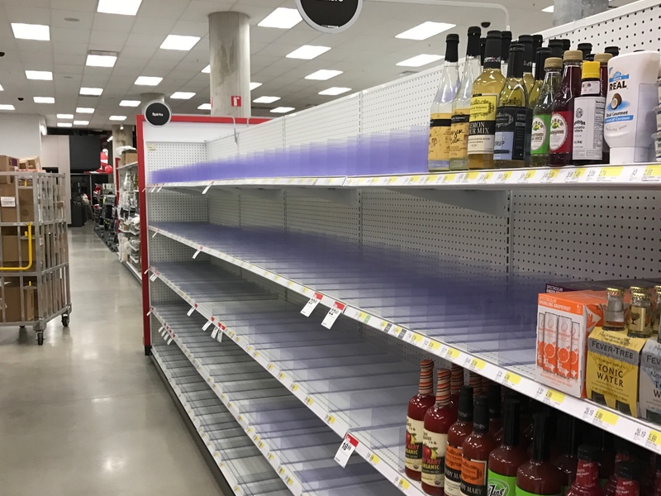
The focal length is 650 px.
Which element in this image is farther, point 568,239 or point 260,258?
point 260,258

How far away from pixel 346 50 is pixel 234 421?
8.86m

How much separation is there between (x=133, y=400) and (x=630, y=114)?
4.88 meters

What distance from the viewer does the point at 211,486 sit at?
3680 millimetres

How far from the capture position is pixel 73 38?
34.7 feet

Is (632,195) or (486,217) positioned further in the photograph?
(486,217)

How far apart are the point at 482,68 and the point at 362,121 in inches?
66.4

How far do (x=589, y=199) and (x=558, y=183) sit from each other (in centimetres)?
85

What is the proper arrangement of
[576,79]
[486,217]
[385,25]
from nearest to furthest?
1. [576,79]
2. [486,217]
3. [385,25]

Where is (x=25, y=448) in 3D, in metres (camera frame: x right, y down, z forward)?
(-2.02, 1.32, 4.28)

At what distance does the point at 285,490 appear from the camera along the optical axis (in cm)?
316

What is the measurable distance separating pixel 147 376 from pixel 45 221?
244cm

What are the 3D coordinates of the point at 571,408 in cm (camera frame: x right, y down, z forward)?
(42, 28, 110)

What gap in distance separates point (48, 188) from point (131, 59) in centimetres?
577

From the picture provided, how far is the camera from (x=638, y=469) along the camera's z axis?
109 centimetres

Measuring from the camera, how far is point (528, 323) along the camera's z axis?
167 cm

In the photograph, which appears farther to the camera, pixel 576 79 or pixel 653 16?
pixel 653 16

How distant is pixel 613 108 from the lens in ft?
3.51

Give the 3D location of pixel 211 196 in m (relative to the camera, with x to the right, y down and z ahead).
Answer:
(-1.19, -0.52, 6.53)

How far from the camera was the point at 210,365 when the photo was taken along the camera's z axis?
162 inches

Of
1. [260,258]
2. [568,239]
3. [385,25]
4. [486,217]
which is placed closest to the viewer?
[568,239]

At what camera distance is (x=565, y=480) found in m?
1.29

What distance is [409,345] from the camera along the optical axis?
2834 millimetres
